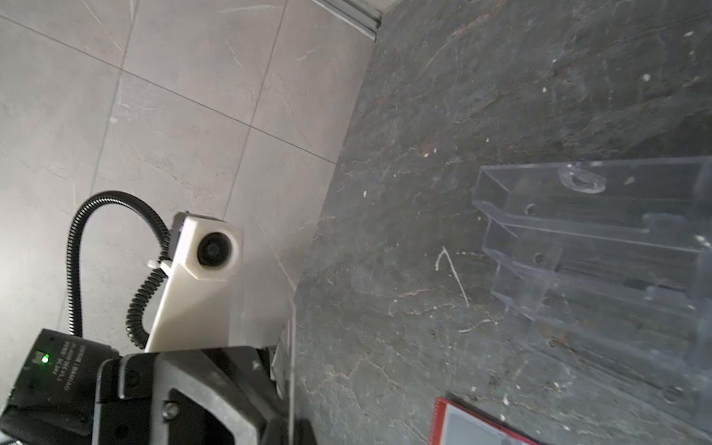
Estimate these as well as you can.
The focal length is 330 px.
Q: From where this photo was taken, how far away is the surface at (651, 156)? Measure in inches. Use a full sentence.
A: The surface at (651, 156) sits 10.3 inches from the camera.
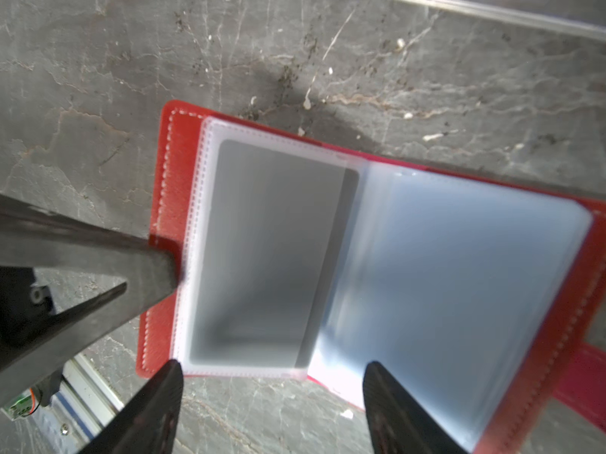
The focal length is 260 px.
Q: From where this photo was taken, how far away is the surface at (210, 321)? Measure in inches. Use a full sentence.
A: The surface at (210, 321) sits 3.8 inches from the camera.
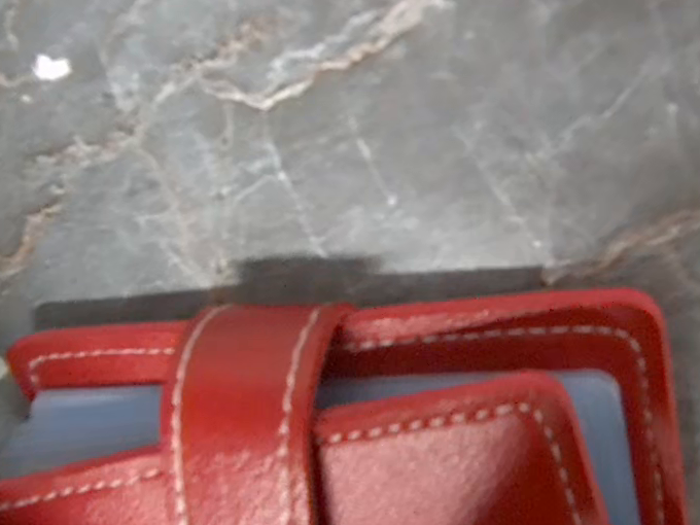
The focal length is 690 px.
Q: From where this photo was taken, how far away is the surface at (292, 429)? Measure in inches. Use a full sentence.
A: The surface at (292, 429) sits 3.6 inches from the camera.
